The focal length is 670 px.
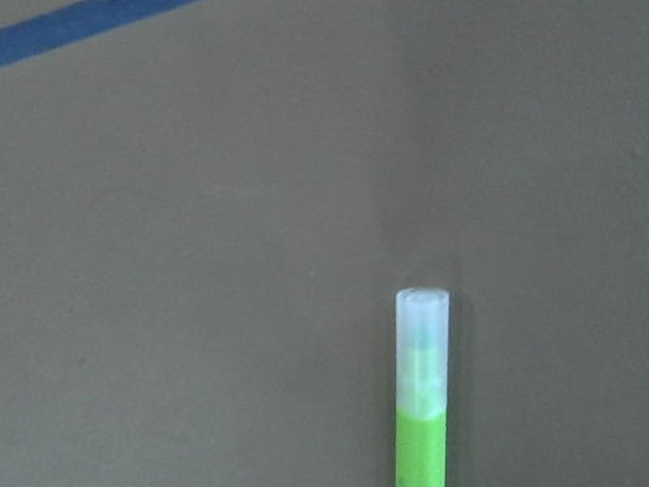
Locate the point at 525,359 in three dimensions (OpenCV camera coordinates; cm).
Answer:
(6.4, 3.7, 21.2)

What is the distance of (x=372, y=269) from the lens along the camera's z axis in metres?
0.21

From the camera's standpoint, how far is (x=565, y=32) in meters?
0.19

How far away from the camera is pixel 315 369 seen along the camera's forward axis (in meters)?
0.22

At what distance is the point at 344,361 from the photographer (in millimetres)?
215

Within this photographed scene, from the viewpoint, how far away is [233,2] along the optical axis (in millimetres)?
192

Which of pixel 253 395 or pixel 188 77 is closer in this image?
pixel 188 77

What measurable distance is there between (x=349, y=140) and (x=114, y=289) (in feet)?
0.29

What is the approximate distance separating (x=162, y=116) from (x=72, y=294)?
0.06 meters

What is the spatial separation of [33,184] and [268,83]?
0.08 metres

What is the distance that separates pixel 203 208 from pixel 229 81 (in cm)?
3.9

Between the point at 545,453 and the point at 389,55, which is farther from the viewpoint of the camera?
the point at 545,453

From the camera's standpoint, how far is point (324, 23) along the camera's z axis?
19.2 cm

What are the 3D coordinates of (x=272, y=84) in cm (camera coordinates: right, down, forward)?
(-1.5, -4.6, 19.6)

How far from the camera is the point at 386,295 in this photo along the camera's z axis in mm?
210

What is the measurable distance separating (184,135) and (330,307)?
0.07 meters

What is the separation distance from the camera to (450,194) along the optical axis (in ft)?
0.66

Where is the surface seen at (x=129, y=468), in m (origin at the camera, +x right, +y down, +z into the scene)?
(-0.066, 0.076, 0.228)

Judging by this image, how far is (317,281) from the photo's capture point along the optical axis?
8.25 inches

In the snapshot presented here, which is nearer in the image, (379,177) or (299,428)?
(379,177)
